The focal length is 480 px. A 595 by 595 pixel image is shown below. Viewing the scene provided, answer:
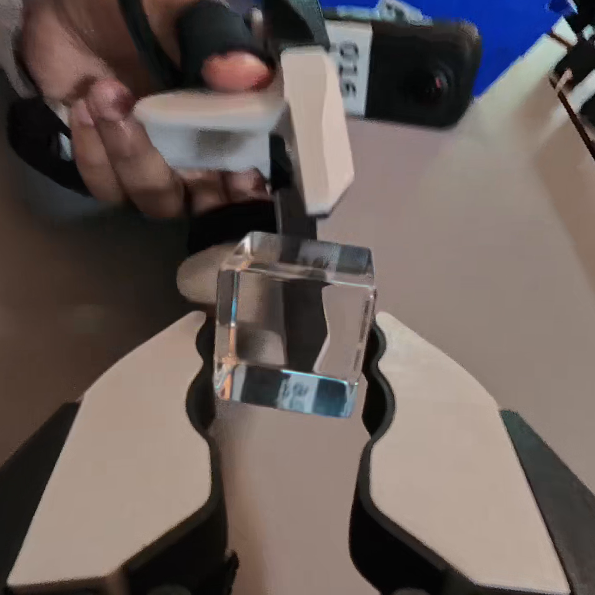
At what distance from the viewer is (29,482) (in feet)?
0.239

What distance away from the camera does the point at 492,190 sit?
1.381 feet

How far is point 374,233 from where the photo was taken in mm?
312

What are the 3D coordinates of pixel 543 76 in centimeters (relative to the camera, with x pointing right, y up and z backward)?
(33.1, 29.0, -67.8)

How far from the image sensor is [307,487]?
19.2cm

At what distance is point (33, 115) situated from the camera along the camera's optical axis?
198 mm

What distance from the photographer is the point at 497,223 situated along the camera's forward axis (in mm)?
394

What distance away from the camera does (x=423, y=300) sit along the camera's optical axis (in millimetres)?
297

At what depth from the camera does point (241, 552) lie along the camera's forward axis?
166 mm

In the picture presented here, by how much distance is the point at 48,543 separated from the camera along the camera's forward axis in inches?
2.49
